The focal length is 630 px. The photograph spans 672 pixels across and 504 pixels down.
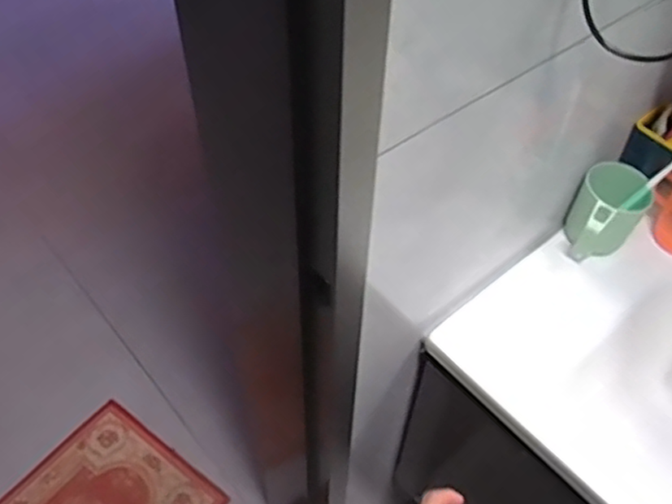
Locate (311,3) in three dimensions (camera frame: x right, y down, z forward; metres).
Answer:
(-0.013, -0.139, 0.354)

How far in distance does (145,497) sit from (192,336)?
387 mm

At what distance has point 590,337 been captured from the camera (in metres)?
0.857

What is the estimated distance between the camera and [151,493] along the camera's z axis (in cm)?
144.6

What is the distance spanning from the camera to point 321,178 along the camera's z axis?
1.480 ft

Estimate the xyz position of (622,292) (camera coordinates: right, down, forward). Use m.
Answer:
(0.406, 0.057, 0.873)

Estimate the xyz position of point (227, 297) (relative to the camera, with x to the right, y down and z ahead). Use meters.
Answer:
(-0.271, 0.114, 1.609)

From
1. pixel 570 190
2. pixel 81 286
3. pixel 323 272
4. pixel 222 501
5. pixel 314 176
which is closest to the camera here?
pixel 314 176

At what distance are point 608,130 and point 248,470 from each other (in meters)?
1.065

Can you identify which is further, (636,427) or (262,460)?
(262,460)

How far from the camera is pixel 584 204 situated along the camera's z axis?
2.865ft

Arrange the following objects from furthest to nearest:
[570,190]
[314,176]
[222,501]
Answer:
[222,501] > [570,190] > [314,176]

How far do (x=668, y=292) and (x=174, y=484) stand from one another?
3.708 ft

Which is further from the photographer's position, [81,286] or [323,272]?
[81,286]

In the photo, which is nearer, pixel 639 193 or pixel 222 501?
pixel 639 193

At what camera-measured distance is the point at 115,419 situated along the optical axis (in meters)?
1.558

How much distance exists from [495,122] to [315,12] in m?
0.511

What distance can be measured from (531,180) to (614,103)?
0.503 ft

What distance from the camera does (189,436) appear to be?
1.542m

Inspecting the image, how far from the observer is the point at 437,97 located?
51.2cm

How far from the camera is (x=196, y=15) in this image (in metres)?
0.493

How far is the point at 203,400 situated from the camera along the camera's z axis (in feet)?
5.084

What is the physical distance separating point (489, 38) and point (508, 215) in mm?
405
